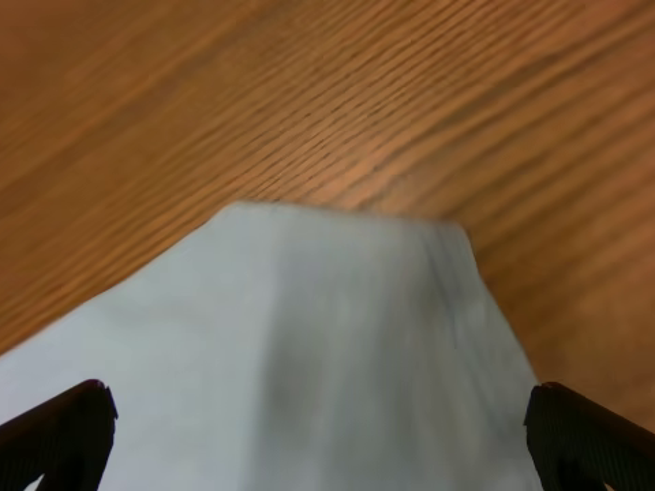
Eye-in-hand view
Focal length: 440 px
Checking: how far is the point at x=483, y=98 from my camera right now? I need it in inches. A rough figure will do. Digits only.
7
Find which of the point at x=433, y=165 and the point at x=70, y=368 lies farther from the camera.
point at x=70, y=368
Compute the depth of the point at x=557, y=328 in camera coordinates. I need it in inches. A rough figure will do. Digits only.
6
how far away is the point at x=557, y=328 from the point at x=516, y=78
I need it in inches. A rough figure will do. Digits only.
4
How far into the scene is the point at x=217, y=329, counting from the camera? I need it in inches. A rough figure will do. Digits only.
7
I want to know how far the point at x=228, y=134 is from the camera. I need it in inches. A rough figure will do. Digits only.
7
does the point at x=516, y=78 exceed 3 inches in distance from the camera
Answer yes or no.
Yes
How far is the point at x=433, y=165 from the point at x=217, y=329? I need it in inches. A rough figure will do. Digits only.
4
